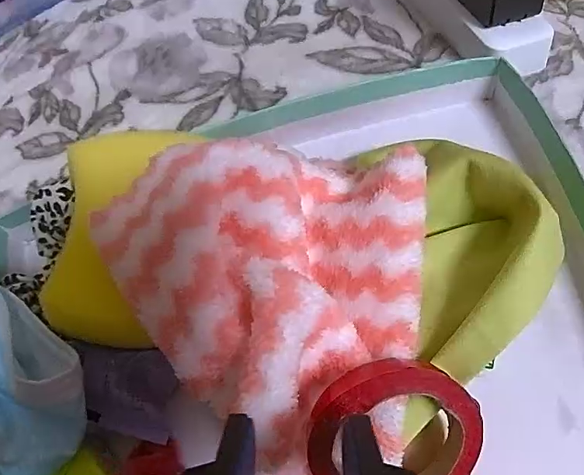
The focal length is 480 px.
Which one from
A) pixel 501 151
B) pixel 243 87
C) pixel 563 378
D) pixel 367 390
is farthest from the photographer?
pixel 243 87

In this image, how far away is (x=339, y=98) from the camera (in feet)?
0.75

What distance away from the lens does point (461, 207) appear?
0.571 feet

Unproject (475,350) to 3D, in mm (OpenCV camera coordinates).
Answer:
(61, 36, 145)

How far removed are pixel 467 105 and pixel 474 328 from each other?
0.464ft

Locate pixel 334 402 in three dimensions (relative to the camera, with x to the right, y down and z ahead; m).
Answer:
(0.013, 0.049, 0.137)

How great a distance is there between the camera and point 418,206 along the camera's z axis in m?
0.16

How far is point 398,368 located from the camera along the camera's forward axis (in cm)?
14.0

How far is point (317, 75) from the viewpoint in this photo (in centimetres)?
27.0

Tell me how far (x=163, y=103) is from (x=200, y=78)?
0.092 ft

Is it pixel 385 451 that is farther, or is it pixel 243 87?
pixel 243 87

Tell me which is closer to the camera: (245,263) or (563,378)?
(245,263)

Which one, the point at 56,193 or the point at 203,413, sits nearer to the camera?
the point at 203,413

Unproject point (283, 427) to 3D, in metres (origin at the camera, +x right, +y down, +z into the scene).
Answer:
(-0.002, 0.054, 0.129)

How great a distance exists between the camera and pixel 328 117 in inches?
9.26

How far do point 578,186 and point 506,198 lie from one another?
0.176 ft

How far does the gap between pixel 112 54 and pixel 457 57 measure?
0.24m

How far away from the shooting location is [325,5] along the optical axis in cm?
29.5

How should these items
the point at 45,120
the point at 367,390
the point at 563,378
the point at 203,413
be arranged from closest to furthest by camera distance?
the point at 367,390, the point at 563,378, the point at 203,413, the point at 45,120

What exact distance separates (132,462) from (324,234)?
122 millimetres

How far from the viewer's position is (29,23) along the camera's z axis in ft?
1.29

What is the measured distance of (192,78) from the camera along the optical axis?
291 mm

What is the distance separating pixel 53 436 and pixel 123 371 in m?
0.04
